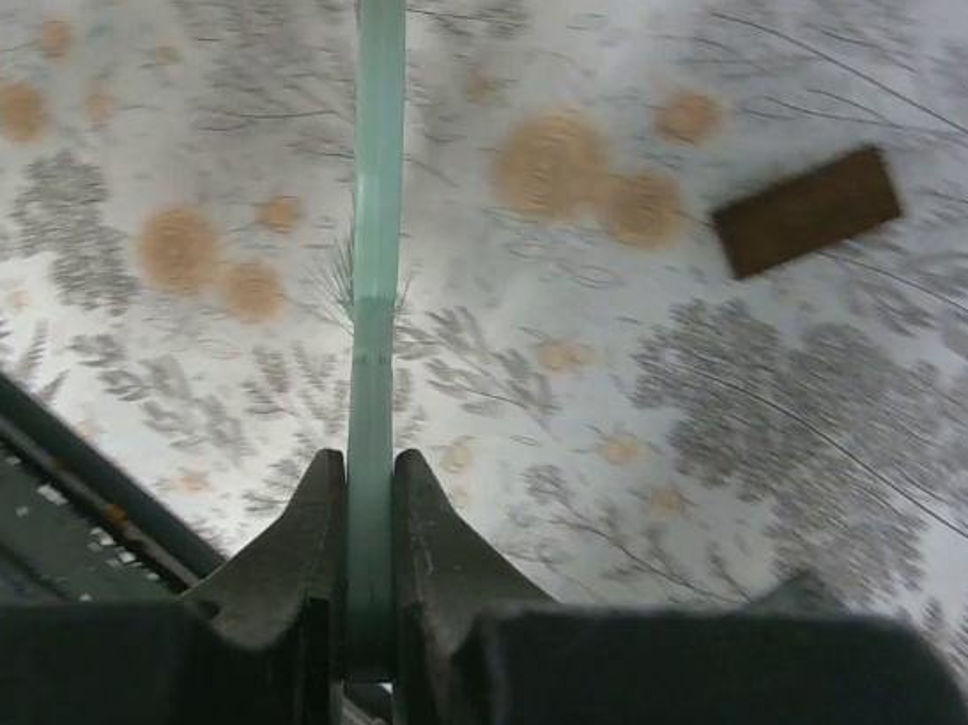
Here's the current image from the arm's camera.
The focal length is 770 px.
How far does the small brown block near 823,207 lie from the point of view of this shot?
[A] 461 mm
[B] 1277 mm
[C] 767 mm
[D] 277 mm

D

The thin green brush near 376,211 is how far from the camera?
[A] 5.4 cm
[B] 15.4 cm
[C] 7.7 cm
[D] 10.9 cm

B

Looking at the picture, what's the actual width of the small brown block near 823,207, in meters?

0.027 m

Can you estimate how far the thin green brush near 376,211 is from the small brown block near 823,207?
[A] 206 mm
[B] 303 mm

A

